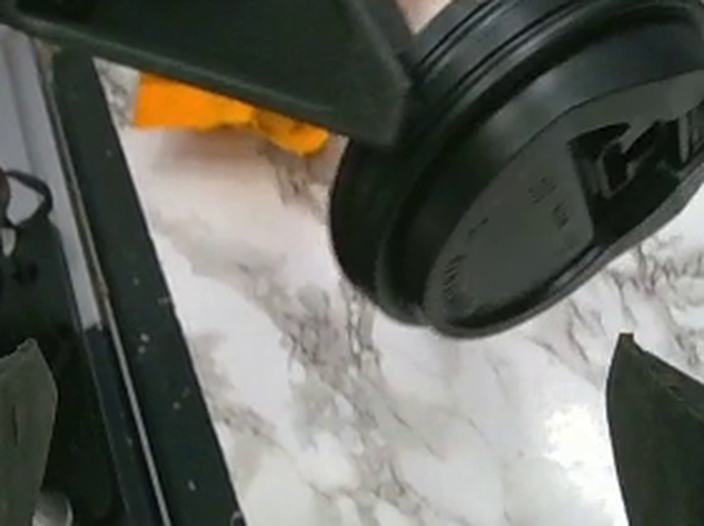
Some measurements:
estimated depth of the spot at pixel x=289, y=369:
447 millimetres.
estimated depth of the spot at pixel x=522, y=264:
197 millimetres.
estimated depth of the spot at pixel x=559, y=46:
165 millimetres.
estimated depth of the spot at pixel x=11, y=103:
637 millimetres.
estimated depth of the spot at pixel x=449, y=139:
166 millimetres.
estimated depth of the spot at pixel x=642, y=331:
404 millimetres.
